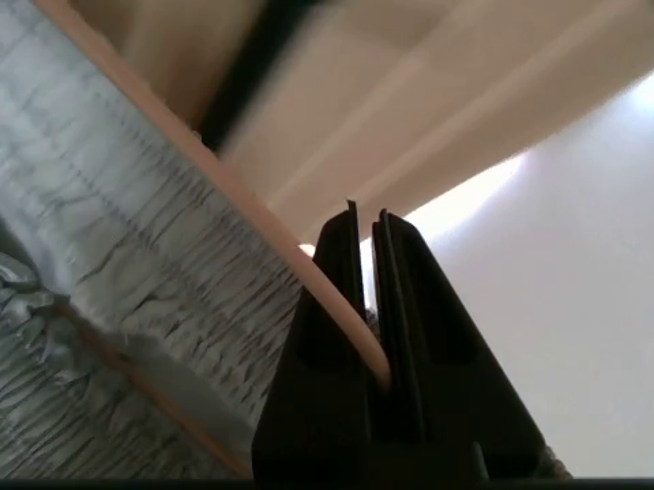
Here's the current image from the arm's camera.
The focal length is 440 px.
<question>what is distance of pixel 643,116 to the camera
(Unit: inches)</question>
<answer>29.5</answer>
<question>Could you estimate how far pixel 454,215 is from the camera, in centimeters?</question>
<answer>106.1</answer>
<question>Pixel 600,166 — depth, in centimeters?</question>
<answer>81.4</answer>
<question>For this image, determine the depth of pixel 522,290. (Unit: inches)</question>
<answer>37.9</answer>
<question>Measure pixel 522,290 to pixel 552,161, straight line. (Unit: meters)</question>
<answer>0.281</answer>
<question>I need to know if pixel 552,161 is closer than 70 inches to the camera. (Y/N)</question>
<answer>Y</answer>
